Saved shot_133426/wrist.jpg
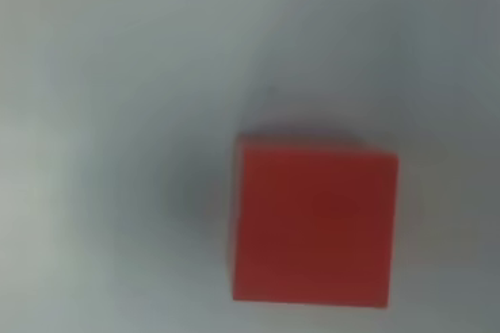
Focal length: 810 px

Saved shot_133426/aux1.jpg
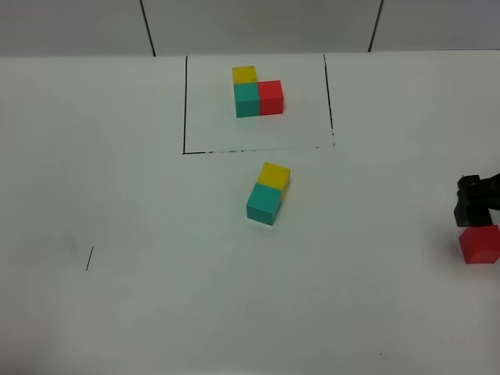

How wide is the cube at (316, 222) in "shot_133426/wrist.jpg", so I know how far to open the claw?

3.9 centimeters

